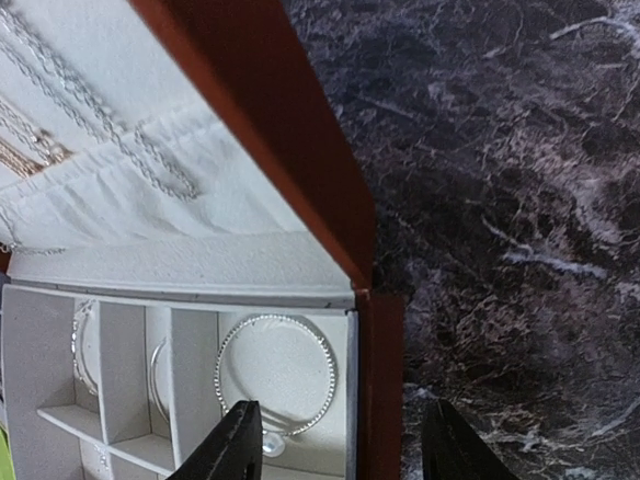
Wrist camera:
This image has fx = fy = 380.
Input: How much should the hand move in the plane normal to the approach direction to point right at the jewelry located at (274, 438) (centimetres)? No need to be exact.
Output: left: 3 centimetres and down: 7 centimetres
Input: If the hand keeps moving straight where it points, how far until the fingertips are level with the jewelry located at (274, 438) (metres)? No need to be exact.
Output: around 0.03 metres
